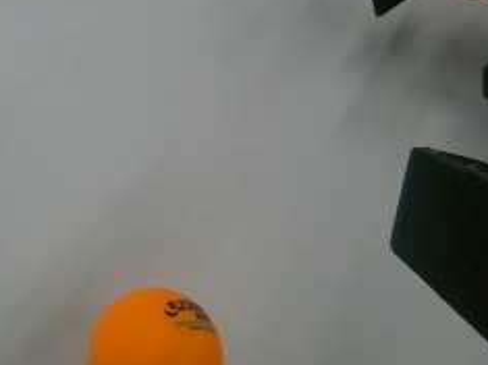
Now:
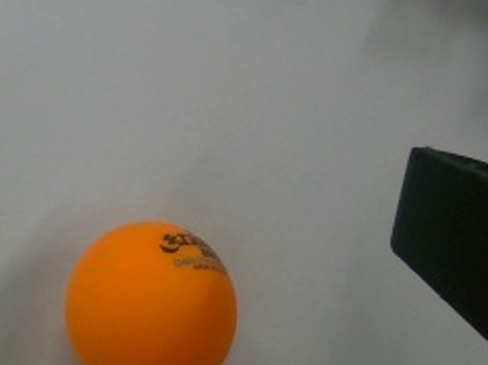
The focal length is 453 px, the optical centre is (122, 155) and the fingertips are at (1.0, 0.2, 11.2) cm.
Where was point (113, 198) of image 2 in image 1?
[124, 260]
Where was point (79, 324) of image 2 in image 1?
out of view
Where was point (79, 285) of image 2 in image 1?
[99, 337]
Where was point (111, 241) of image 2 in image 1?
[125, 304]
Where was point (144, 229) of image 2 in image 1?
[151, 294]
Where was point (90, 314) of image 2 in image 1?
[106, 362]
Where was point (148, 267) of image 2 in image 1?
[154, 327]
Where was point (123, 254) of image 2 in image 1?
[135, 315]
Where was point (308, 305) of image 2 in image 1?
[287, 359]
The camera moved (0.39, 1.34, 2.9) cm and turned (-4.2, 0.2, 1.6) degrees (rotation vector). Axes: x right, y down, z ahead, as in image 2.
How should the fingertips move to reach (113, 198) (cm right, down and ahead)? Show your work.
Match in image 1: (124, 260)
Lens distortion: small
Corrected for the turn = (124, 260) rotated by (4.2, -0.2, -1.6) degrees = (125, 225)
Shift in y = 225 - 198 = 27 px
Pixels from centre = 225 - 155 = 70 px
Depth = (focal length * move down - pixels from centre * move ahead) / shift = (453 * 1.34 - 70 * 2.9) / 27 = (607.02 - 203) / 27 = 404.02 / 27 = 15.0 cm
Right of the camera = (x - centre x) * depth / focal length = (113 - 122) * 15.0 / 453 = -0.3 cm
Down from the camera = (y - centre y) * depth / focal length = (198 - 155) * 15.0 / 453 = 1.4 cm
Offset = (right, down, depth) - fingertips = (-0.3, 1.4, 15.0) - (1.0, 0.2, 11.2) = (-1.3, 1.2, 3.8) cm
Between the fingers? no
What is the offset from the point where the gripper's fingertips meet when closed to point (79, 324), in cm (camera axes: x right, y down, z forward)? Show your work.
Match in image 1: out of view, so can't triangulate
Estimated depth ~ 9.6 cm
Right of the camera = (x - centre x) * depth / focal length = (79 - 122) * 9.6 / 453 = -0.9 cm
Down from the camera = (y - centre y) * depth / focal length = (324 - 155) * 9.6 / 453 = 3.6 cm
Offset = (right, down, depth) - fingertips = (-0.9, 3.6, 9.6) - (1.0, 0.2, 11.2) = (-1.9, 3.4, -1.6) cm
Between the fingers? no
